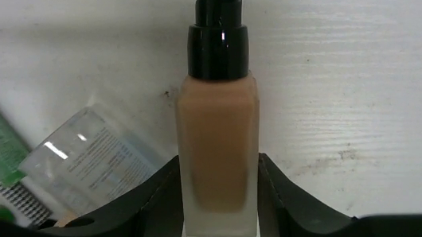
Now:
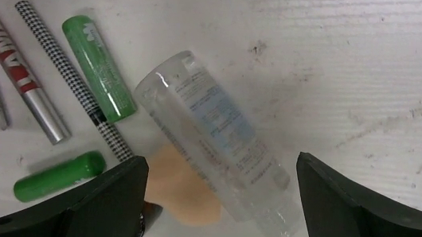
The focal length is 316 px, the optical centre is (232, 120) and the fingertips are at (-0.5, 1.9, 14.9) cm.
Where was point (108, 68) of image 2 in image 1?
out of view
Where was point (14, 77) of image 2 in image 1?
out of view
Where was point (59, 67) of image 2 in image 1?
out of view
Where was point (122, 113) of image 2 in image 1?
[18, 174]
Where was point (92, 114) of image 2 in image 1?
out of view
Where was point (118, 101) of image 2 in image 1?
[10, 161]
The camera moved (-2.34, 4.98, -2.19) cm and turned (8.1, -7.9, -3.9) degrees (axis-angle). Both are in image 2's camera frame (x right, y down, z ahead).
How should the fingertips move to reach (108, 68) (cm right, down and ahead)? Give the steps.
Match in image 1: out of view, so can't triangulate
Depth by eye ~ 19.3 cm
Right of the camera = (x - centre x) * depth / focal length = (108 - 232) * 19.3 / 316 = -7.6 cm
Down from the camera = (y - centre y) * depth / focal length = (68 - 120) * 19.3 / 316 = -3.2 cm
From the fingertips = (right, down, depth) - fingertips = (-7.6, -3.2, 19.3) - (-0.5, 1.9, 14.9) = (-7.1, -5.1, 4.4) cm
Is that point where the fingertips would close? no
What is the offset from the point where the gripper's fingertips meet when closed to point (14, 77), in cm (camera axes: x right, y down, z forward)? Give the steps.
Match in image 1: out of view, so can't triangulate
Depth by eye ~ 20.8 cm
Right of the camera ~ -14.6 cm
Down from the camera ~ -2.9 cm
From the fingertips = (right, down, depth) - fingertips = (-14.6, -2.9, 20.8) - (-0.5, 1.9, 14.9) = (-14.1, -4.8, 5.9) cm
Is that point where the fingertips would close? no
